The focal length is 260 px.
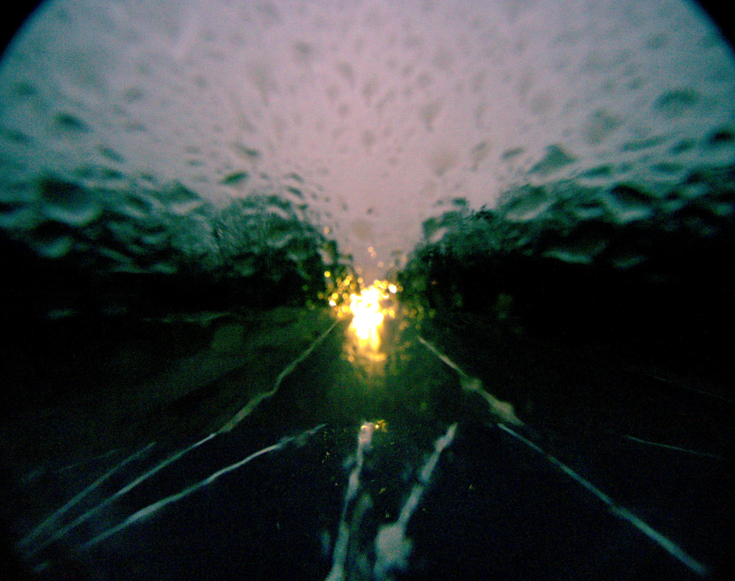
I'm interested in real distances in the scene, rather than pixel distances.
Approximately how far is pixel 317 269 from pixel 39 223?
44966 mm

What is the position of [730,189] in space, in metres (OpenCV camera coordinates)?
(21.50, -6.15, 15.33)

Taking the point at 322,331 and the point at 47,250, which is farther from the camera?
the point at 47,250

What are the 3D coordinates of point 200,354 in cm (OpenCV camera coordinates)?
(-514, 185, 788)

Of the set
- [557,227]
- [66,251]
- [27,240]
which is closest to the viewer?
[557,227]

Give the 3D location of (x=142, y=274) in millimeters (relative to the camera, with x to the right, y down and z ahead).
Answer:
(-10686, -911, 12201)

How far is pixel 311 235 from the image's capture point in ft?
135

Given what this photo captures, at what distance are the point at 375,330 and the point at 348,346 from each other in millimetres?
3081

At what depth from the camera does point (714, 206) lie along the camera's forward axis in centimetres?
1735

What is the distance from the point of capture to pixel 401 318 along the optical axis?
15.4 metres

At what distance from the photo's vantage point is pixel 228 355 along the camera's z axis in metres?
7.86

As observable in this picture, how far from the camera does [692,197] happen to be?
58.1ft

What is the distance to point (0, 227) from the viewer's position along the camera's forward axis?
39.9 m

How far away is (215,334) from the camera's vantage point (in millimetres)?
11920

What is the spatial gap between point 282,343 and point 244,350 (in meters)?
1.32

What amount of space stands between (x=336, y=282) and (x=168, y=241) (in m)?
41.0

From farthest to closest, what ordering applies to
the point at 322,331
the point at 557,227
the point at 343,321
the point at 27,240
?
the point at 27,240 → the point at 557,227 → the point at 343,321 → the point at 322,331

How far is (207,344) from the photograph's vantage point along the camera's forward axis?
9.45 metres

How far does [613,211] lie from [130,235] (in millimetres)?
52553

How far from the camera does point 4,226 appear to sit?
38.8 meters

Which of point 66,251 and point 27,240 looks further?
point 27,240

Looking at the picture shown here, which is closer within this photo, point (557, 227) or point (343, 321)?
point (343, 321)

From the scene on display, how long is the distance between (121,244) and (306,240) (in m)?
26.3
